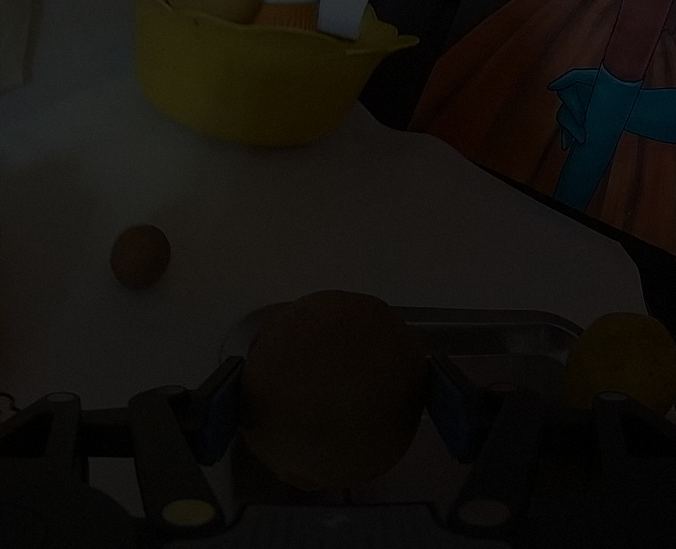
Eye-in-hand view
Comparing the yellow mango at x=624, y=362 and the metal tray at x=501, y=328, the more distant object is the metal tray.
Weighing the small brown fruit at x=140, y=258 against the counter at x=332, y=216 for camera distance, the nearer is the small brown fruit.
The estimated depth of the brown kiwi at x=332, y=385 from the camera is 123 mm.
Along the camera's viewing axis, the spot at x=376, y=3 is 592 mm out.
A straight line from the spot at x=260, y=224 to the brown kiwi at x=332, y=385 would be 170 mm long.
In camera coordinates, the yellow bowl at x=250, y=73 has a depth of 270 mm.
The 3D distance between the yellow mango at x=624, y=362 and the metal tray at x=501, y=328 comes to 80 mm.
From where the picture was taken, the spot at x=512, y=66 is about 608 mm away.
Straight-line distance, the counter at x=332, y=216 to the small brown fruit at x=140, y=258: 135 mm.
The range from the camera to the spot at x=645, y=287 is 775 mm.
